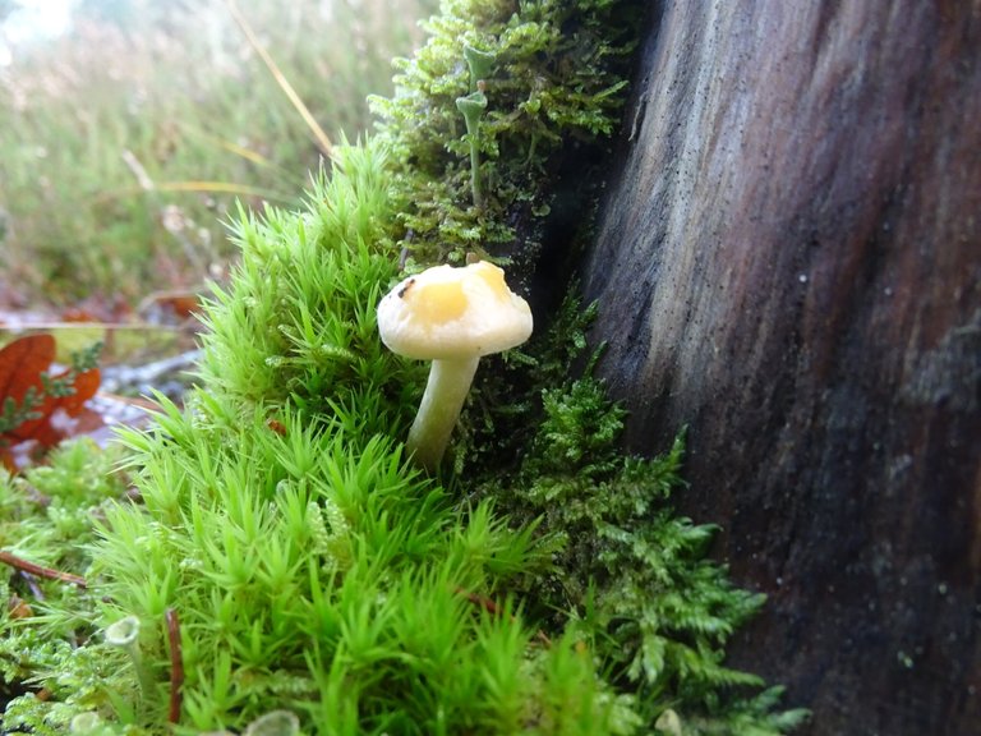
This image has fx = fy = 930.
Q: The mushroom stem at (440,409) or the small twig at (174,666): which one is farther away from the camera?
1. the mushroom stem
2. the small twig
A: 1
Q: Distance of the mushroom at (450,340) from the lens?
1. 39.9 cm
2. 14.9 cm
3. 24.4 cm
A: 2
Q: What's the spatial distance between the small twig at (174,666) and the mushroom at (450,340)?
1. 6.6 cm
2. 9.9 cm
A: 1
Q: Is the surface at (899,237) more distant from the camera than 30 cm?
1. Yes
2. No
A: 2
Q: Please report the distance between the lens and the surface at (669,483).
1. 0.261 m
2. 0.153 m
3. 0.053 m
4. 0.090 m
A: 2
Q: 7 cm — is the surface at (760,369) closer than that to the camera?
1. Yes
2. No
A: 2
